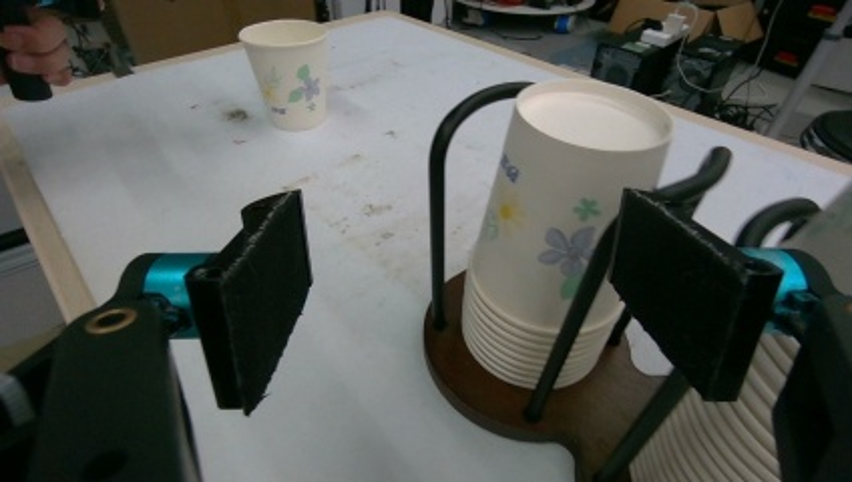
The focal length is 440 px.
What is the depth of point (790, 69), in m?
2.01
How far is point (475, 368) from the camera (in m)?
0.21
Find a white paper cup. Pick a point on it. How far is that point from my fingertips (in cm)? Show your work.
Where the fingertips would meet: pixel (459, 266), depth ≈ 11.2 cm
White paper cup: pixel (292, 95), depth ≈ 38.7 cm
Forward = object depth - fingertip depth = 38.7 - 11.2 = 27.5 cm
Right of the fingertips ≈ -12.7 cm
Down from the fingertips ≈ -13.5 cm
Distance = √(forward² + right² + down²) = √(27.5² + (-12.7)² + (-13.5)²) = 33.2 cm
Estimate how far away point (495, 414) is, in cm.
19.6
